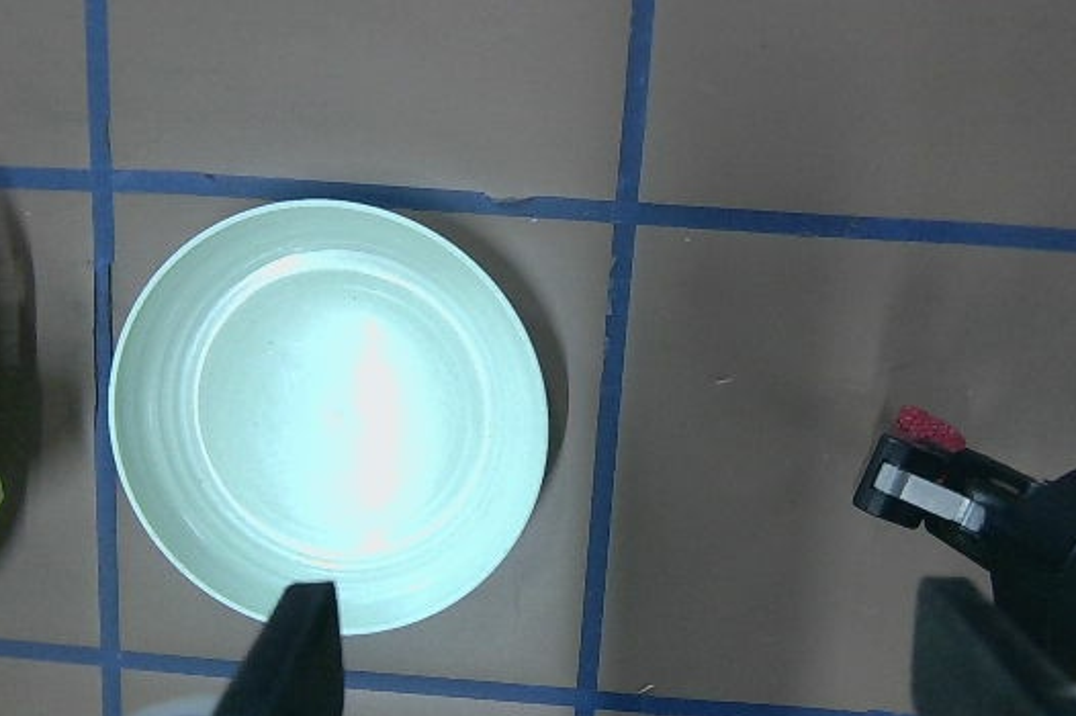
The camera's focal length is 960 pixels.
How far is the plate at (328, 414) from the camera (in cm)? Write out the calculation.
Physical size ≈ 19.5 cm
Edges: (110, 379), (544, 449)
Apparent size = √((544 - 110)² + (449 - 379)²) = 440 px
Depth = focal length × physical size / apparent size = 960 × 19.5 / 440 = 42.5 cm
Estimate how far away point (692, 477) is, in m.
0.45
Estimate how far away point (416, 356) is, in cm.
43.4
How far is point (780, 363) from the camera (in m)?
0.43
